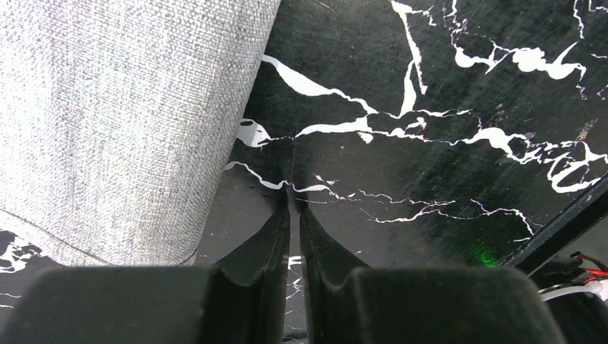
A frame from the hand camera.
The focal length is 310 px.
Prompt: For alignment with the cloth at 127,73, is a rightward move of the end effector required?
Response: No.

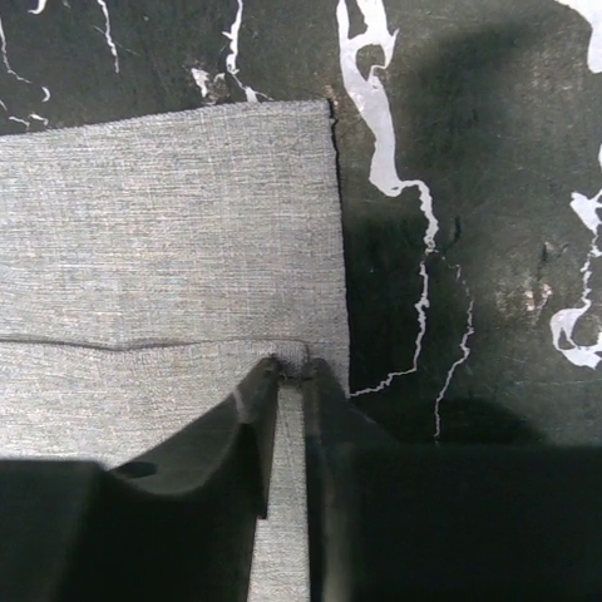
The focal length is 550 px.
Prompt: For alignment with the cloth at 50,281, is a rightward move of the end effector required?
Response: No.

